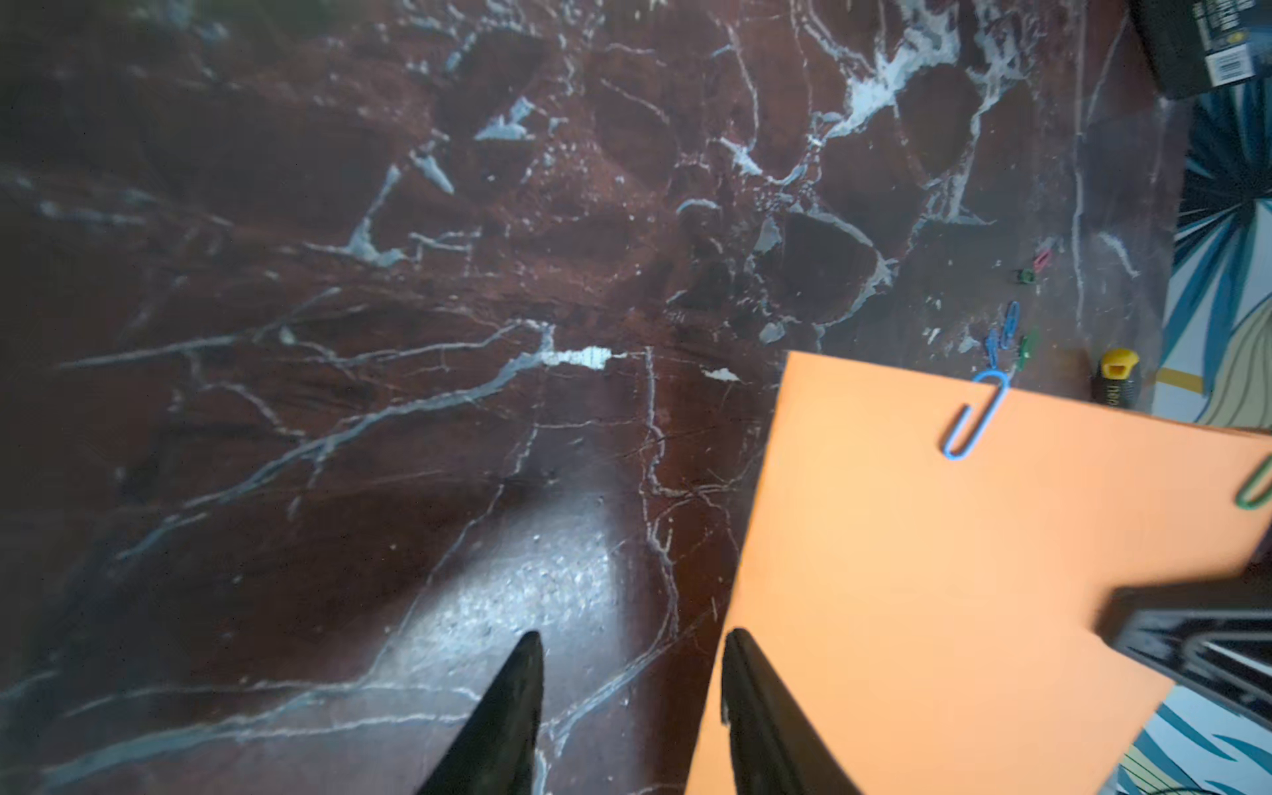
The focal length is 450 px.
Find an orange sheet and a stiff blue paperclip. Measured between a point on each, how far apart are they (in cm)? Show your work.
Orange sheet: at (929, 575), depth ≈ 11.9 cm
Stiff blue paperclip: at (1013, 307), depth ≈ 27.4 cm
Gap in the image plane ≈ 18.2 cm
Depth gap = 27.4 - 11.9 = 15.5 cm
Distance = √(gap in the image plane² + depth gap²) = √(18.2² + 15.5²) = 23.9 cm
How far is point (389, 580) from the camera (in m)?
0.105
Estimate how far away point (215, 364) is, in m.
0.085
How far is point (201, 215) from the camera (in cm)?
8.3
